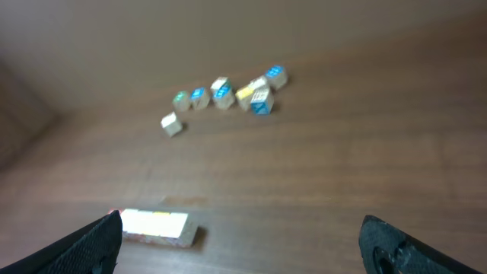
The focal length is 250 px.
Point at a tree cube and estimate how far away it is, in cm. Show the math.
Pixel: (262, 99)
Endpoints: (262, 89), (262, 114)
Size in pixels = 114 - 89 = 25 px
True size: about 4.7 cm
Depth = focal length * true size / size in pixels = 250 * 4.7 / 25 = 47.0 cm
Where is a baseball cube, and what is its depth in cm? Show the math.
Pixel: (224, 98)
Endpoints: (216, 105), (232, 90)
Size in pixels = sqrt((232 - 216)^2 + (105 - 90)^2) = 22 px
True size: about 4.7 cm
Depth = focal length * true size / size in pixels = 250 * 4.7 / 22 = 53.4 cm
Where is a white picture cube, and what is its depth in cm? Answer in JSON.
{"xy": [171, 125], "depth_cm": 50.9}
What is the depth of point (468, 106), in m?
0.315
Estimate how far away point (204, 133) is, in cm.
48.5
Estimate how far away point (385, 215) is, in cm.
25.7
